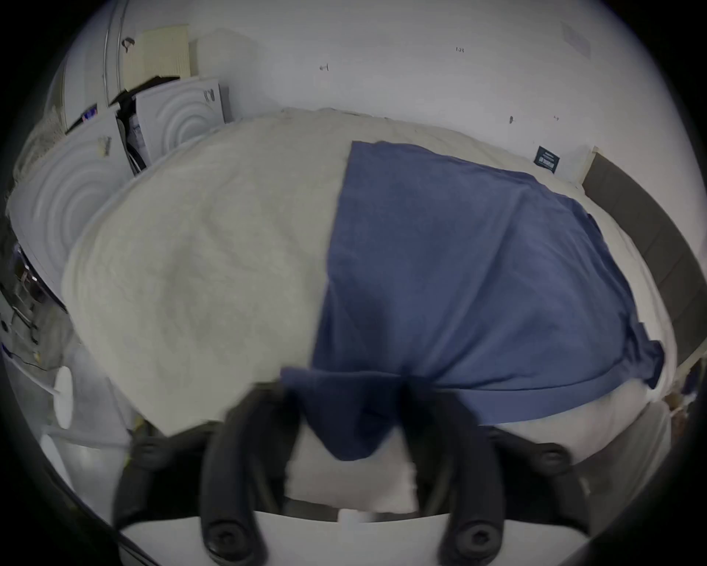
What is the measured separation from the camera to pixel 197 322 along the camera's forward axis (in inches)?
5.41

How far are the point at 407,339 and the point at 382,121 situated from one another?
853 millimetres

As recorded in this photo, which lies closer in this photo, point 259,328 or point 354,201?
point 259,328

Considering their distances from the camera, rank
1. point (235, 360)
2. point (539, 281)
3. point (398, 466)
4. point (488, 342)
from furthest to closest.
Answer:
1. point (539, 281)
2. point (488, 342)
3. point (235, 360)
4. point (398, 466)

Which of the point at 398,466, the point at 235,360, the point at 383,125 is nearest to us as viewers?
the point at 398,466

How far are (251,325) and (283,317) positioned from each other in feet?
0.083

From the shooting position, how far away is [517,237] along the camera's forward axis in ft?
0.724

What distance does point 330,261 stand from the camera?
0.176m

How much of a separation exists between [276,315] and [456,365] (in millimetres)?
141

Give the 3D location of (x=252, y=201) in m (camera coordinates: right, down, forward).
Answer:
(-0.130, -0.106, 0.236)

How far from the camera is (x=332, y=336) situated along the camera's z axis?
146mm

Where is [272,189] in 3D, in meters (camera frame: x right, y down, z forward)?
(-0.111, -0.129, 0.255)

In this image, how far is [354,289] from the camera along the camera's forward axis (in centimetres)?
16.2

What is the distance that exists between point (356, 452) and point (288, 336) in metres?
0.088

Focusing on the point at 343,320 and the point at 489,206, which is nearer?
the point at 343,320

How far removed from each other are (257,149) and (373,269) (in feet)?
1.338

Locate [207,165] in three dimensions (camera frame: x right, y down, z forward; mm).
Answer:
(-314, -254, 330)

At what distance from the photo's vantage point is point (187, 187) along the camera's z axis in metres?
0.275

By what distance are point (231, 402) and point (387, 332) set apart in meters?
0.120

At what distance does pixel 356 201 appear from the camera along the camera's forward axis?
0.230 metres

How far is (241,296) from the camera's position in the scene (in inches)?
6.09

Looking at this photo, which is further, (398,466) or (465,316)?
(465,316)

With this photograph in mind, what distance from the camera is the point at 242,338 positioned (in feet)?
0.441
